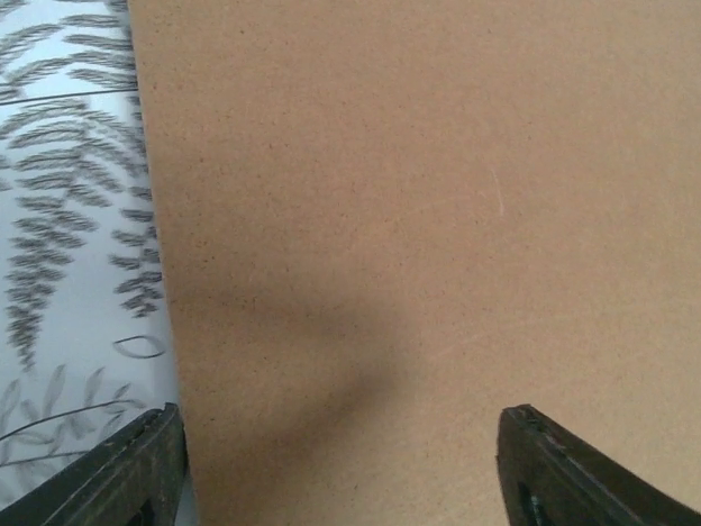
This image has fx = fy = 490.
Q1. What is the distance between the camera and the point at (348, 63)?
A1. The point at (348, 63) lies at roughly 12.7 cm from the camera.

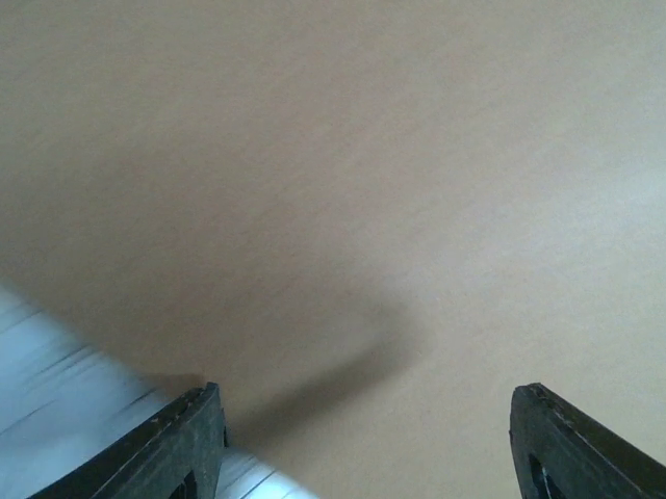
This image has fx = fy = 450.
Q2. What is the distance between the camera and the point at (515, 292)?
A2. The point at (515, 292) lies at roughly 14.3 cm from the camera.

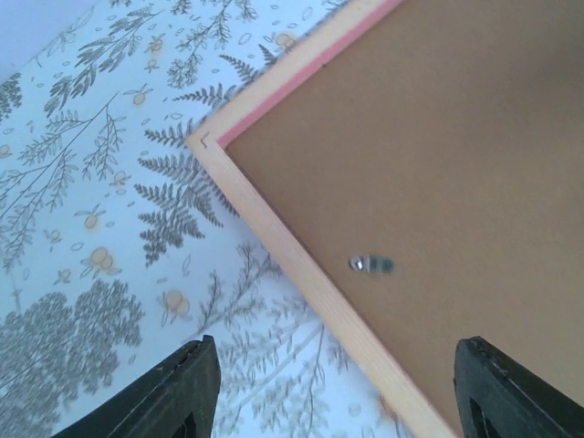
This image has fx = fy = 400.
Q3. What is the distance between the camera and the point at (90, 147)?
A3. The point at (90, 147) lies at roughly 27.9 cm from the camera.

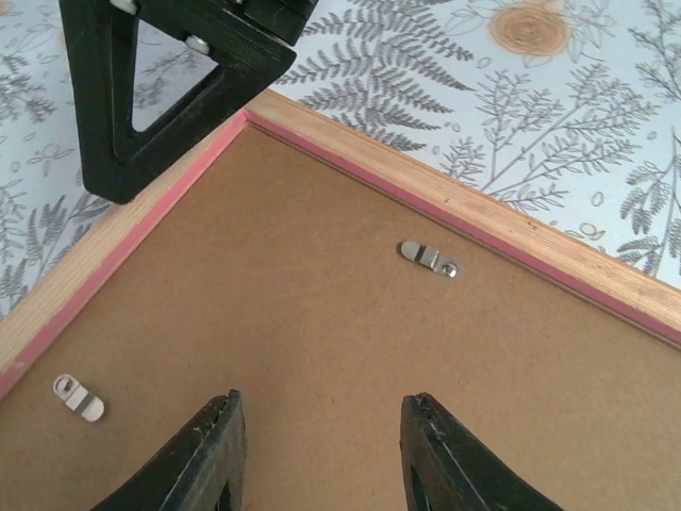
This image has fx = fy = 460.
Q4. What is the distance between the camera and the point at (377, 93)?
A4. The point at (377, 93) lies at roughly 23.0 cm from the camera.

